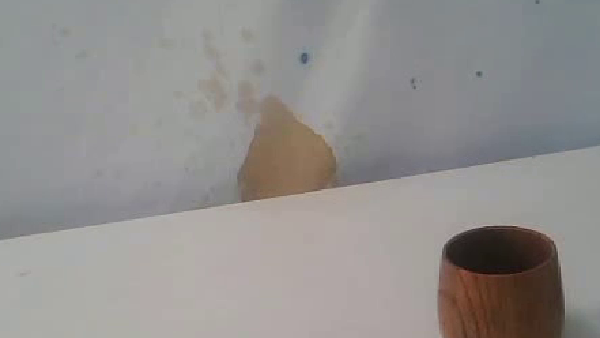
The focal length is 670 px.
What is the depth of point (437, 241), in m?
0.588
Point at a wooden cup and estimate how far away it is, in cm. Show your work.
Pixel: (501, 303)
Edge pixels: (437, 302), (563, 302)
Apparent span = 563 - 437 = 126 px
Physical span ≈ 7.2 cm
Distance from the camera = focal length · physical span / apparent span = 670 · 7.2 / 126 = 38.3 cm
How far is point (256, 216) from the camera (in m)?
0.696
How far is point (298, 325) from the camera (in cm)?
50.2
